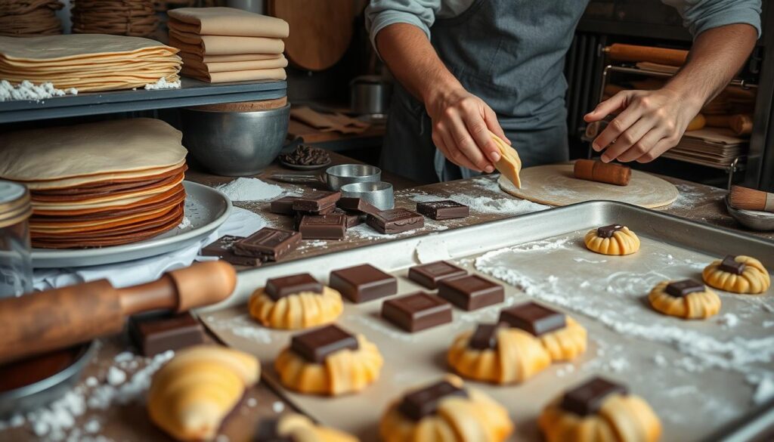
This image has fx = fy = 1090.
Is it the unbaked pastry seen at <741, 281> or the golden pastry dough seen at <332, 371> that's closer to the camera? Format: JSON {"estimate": "golden pastry dough"}
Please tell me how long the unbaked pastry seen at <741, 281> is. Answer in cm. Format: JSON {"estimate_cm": 6.4}
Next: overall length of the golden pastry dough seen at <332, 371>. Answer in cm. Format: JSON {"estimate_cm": 7.7}
